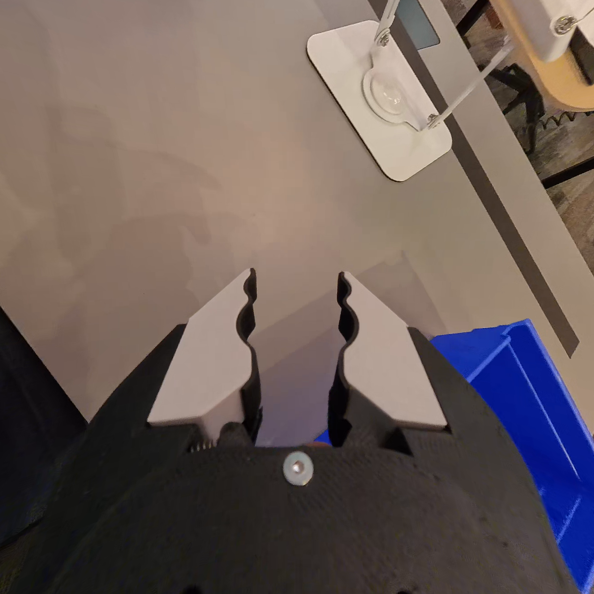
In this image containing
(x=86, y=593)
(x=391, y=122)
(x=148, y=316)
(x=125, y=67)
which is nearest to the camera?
(x=86, y=593)

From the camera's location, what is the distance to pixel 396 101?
0.359 metres

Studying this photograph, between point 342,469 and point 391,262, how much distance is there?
0.310m

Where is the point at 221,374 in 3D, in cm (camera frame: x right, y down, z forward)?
(-2.2, 2.3, 7.3)

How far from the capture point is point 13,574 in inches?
5.03

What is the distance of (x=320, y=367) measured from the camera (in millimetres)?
271

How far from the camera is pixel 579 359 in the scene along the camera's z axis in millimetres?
432

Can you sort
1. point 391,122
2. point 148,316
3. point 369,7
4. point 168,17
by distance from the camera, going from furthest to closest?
point 369,7, point 391,122, point 168,17, point 148,316

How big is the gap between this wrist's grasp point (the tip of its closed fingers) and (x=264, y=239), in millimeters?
133

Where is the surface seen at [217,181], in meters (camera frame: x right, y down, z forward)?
(-0.083, -0.122, 0.263)

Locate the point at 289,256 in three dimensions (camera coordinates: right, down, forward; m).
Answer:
(-0.008, -0.046, 0.278)

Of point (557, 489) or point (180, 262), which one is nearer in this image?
point (180, 262)

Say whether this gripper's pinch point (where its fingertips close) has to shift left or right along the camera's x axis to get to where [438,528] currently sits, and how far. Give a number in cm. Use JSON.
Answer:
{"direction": "right", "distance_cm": 2.3}

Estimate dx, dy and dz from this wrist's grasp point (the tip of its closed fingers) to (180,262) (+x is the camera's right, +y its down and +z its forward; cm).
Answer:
(-11.2, -1.8, 8.6)

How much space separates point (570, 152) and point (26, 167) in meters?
3.150

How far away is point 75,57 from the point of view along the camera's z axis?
0.766 feet

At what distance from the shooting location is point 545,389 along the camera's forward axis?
254mm

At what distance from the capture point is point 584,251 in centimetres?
183.6

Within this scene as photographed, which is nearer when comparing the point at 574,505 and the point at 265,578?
the point at 265,578

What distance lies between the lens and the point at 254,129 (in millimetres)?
287

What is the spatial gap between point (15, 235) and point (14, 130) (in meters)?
0.092

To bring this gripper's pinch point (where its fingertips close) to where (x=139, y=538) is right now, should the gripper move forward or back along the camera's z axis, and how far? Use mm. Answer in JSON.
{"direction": "back", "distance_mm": 112}

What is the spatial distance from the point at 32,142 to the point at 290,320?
0.274 m

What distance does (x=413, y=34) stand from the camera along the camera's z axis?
412 mm

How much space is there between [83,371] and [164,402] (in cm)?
19.5

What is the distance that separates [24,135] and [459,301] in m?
0.506

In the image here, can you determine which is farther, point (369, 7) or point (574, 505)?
point (369, 7)
